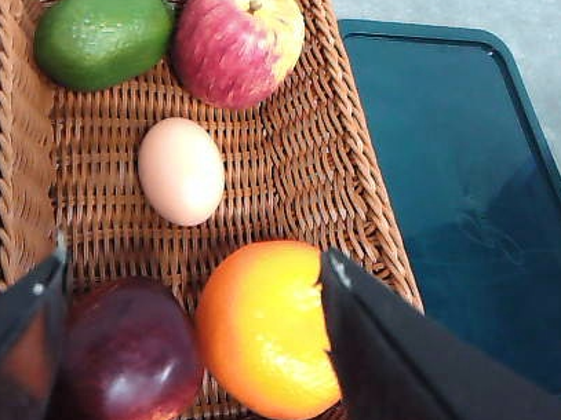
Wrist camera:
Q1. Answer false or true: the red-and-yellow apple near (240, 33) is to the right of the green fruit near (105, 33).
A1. true

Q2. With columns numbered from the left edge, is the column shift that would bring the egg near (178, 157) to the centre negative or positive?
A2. positive

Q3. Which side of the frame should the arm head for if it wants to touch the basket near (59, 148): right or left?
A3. left

